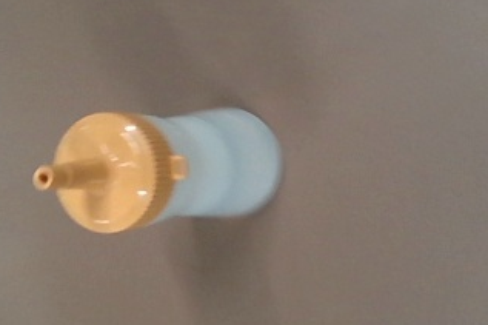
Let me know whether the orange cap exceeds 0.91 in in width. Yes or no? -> yes
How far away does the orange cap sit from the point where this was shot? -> 9.9 in
